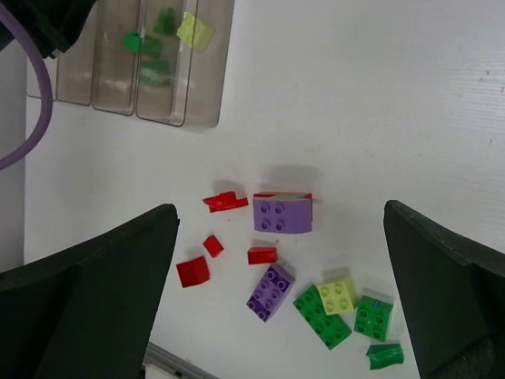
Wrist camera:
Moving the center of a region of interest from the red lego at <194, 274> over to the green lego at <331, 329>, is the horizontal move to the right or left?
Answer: right
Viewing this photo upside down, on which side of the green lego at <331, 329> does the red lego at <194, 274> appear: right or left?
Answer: right
